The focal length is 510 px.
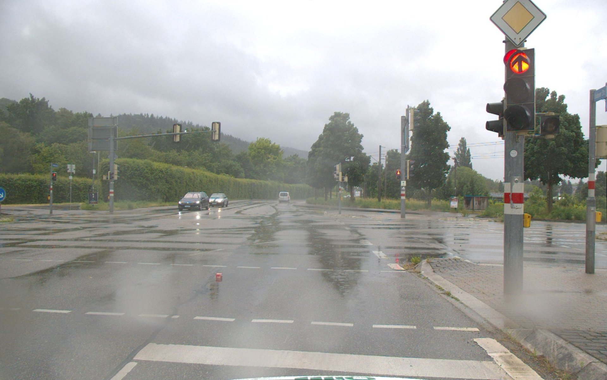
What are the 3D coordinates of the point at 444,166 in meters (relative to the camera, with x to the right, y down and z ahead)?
(12.41, -1.76, 46.56)

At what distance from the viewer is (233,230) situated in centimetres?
1937

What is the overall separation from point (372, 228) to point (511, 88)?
13.8 m

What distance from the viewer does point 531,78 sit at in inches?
290

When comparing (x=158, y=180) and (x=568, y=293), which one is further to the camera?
(x=158, y=180)

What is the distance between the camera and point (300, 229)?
19.8 metres

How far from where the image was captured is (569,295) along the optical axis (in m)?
7.49

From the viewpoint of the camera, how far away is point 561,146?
7.46 metres

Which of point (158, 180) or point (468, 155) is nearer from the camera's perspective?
point (468, 155)

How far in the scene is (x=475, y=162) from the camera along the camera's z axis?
7.85 meters

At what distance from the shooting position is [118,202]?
4372 cm

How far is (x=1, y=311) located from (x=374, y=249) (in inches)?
353

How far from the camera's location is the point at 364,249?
44.4ft

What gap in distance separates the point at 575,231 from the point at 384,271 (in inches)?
580

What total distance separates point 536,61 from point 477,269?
4.20 m

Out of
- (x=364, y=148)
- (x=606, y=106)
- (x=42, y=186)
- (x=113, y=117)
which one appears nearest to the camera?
(x=606, y=106)

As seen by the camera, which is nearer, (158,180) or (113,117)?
(113,117)

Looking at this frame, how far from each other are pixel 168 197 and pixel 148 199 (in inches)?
156

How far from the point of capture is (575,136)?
37.2 metres

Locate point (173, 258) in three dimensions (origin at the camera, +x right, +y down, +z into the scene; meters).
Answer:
(-2.94, 1.49, 11.15)

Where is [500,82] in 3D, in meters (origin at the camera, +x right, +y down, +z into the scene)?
(2.91, -1.51, 7.72)

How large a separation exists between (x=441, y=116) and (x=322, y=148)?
13.0m

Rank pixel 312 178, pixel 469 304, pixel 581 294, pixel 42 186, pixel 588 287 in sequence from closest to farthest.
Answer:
pixel 469 304 < pixel 581 294 < pixel 588 287 < pixel 42 186 < pixel 312 178
